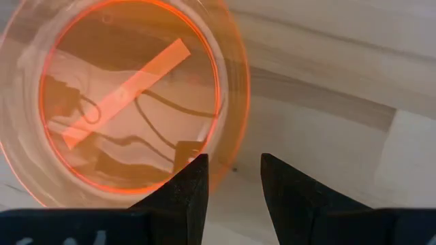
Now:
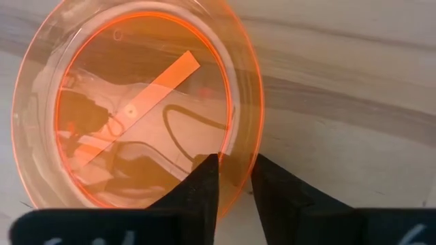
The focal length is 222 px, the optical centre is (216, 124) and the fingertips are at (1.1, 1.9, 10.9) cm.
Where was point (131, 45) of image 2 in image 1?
[120, 29]
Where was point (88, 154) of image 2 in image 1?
[74, 138]
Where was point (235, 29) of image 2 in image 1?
[225, 21]
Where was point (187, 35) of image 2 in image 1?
[178, 23]
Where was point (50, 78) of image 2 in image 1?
[34, 58]
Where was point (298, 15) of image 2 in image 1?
[282, 13]
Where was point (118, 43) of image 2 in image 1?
[107, 26]
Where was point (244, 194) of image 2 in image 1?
[228, 173]
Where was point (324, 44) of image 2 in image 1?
[302, 40]
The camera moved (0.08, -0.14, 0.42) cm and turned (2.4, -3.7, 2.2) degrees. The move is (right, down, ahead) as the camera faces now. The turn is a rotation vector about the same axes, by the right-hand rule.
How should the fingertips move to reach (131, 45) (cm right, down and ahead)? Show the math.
Same point in image 1: (120, 29)
Lens distortion: small
With the camera's turn undone = (120, 29) rotated by (-2.4, 3.7, -2.2) degrees = (135, 45)
Disparity in x = 135 − 131 = 4 px, too small to triangulate
Depth ≈ 13.3 cm
Right of the camera = (x − centre x) × depth / focal length = (131 − 216) × 13.3 / 222 = -5.1 cm
Down from the camera = (y − centre y) × depth / focal length = (45 − 124) × 13.3 / 222 = -4.7 cm
From the fingertips = (right, down, depth) − fingertips = (-5.1, -4.7, 13.3) − (1.1, 1.9, 10.9) = (-6.2, -6.6, 2.4) cm
Would closing now pinch that exact spot? no
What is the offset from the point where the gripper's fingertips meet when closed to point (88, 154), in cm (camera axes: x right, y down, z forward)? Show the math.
Same point in image 1: (74, 138)
Lens distortion: small
With the camera's turn undone = (74, 138) rotated by (-2.4, 3.7, -2.2) degrees = (94, 152)
Disparity in x = 94 − 88 = 6 px, too small to triangulate
Depth ≈ 13.9 cm
Right of the camera = (x − centre x) × depth / focal length = (88 − 216) × 13.9 / 222 = -8.0 cm
Down from the camera = (y − centre y) × depth / focal length = (154 − 124) × 13.9 / 222 = 1.9 cm
From the fingertips = (right, down, depth) − fingertips = (-8.0, 1.9, 13.9) − (1.1, 1.9, 10.9) = (-9.1, 0.0, 3.0) cm
Would closing now pinch that exact spot? no
